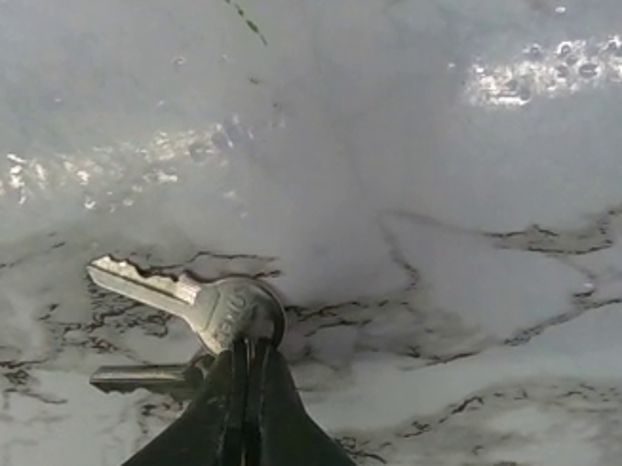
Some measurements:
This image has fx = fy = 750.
Taking the point at (111, 46) as the reference, the point at (212, 318) is farther away by 24 mm.
In this photo, of the point at (396, 130) and the point at (428, 387), the one closer to the camera is the point at (396, 130).
The point at (440, 204) is at a depth of 135 mm.
The point at (212, 318) and the point at (396, 130) sit about 53 mm from each other.
The camera sees the point at (603, 421) at a depth of 155 mm.
A string stretched from the point at (369, 120) to the point at (111, 46) would measure 45 mm.
